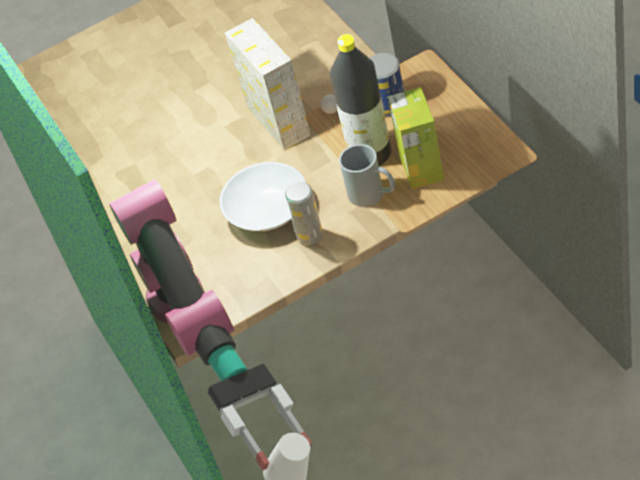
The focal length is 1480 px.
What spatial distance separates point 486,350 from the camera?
3.773 meters

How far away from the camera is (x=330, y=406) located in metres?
3.748

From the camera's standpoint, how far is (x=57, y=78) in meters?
3.321

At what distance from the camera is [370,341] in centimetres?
385.5

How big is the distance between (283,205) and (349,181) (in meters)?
0.161

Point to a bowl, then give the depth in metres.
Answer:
(259, 196), 2.979 metres

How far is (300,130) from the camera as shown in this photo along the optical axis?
3.041 meters

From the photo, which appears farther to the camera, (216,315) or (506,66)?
(506,66)

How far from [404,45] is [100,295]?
1139 mm

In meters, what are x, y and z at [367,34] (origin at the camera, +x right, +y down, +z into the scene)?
(0.148, -0.640, 4.605)

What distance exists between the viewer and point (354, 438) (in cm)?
367.5

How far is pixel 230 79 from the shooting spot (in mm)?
3219

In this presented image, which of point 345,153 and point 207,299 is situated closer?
point 207,299

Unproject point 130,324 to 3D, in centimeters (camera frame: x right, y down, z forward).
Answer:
(-37.4, 16.7, 291.7)

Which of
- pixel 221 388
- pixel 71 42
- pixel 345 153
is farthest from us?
pixel 71 42

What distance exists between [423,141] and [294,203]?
27.8cm

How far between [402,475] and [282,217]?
938 millimetres

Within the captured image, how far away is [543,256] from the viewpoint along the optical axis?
377.1 cm

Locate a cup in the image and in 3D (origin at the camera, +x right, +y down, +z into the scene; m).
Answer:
(289, 459), at (-0.049, 0.355, 2.392)
